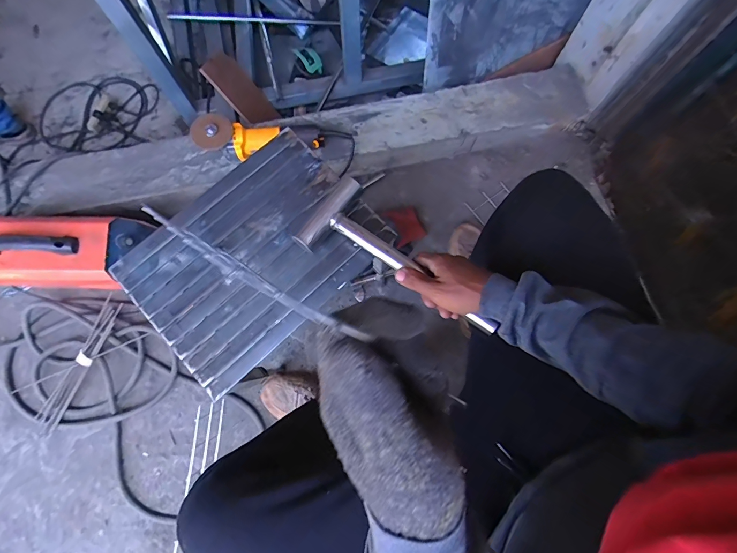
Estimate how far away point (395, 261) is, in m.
0.482
